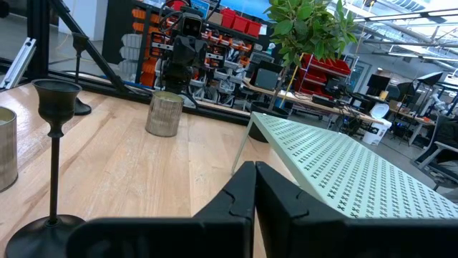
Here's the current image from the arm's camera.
Question: Relative to my fingertips, how far to the side is the black candle stick holder @ (39, 240)? Round it.
Answer: 0.19 metres to the left

Question: What is the remaining forward travel for the fingers to reach the black candle stick holder @ (39, 240)? Round it.
Answer: 0.07 metres

